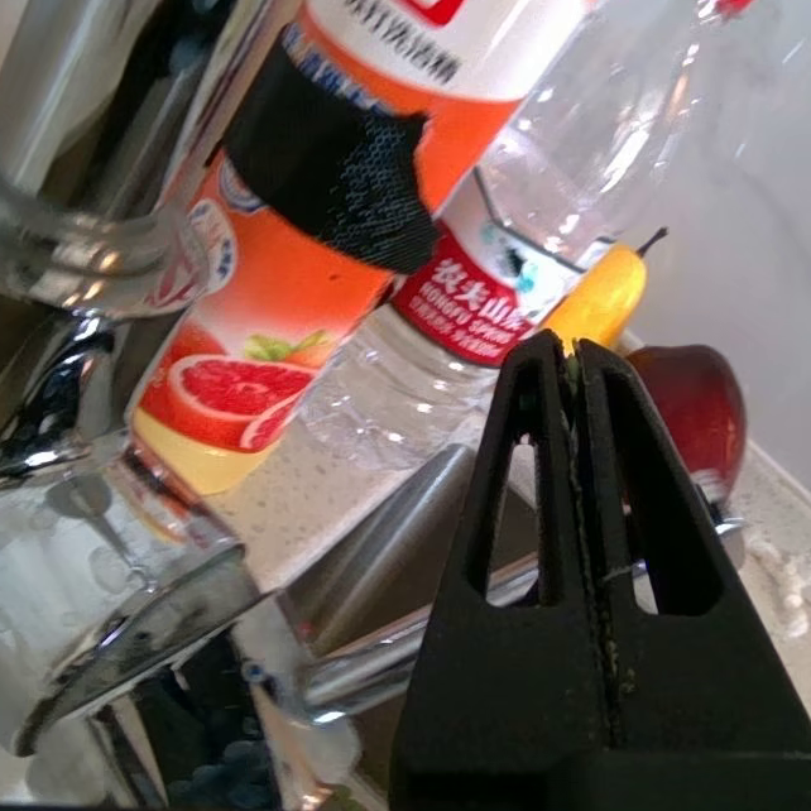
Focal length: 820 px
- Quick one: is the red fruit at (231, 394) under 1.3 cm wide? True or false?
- False
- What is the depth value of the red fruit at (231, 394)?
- 0.211 m
